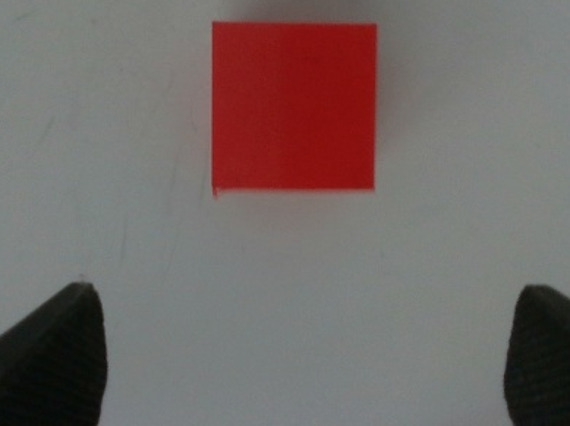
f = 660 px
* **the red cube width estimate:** 47 millimeters
